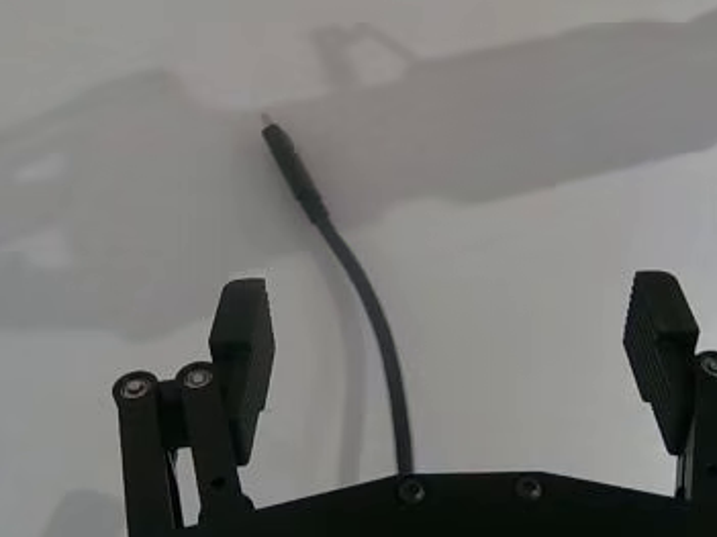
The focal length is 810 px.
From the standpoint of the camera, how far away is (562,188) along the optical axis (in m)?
0.359

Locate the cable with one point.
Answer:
(385, 337)

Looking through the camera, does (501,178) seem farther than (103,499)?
Yes

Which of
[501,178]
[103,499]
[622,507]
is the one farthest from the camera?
[501,178]

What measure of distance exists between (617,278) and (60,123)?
0.255 metres

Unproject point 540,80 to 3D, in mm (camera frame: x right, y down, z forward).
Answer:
(90, -93, 391)

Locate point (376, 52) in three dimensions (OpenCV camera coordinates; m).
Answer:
(0.010, -0.107, 0.394)

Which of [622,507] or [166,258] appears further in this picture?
[166,258]

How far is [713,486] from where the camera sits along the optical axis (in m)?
0.133

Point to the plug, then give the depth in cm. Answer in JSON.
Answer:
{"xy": [276, 141], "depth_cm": 36.3}

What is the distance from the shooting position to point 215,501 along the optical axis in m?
0.142

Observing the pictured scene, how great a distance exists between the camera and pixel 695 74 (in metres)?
0.400

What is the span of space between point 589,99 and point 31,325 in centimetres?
26.9

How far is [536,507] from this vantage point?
118 mm

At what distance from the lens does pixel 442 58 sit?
1.297 ft

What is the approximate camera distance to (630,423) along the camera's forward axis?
0.305 m

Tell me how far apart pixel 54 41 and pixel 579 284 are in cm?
27.4

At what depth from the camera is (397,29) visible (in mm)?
403

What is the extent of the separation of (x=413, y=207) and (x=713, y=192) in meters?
0.144
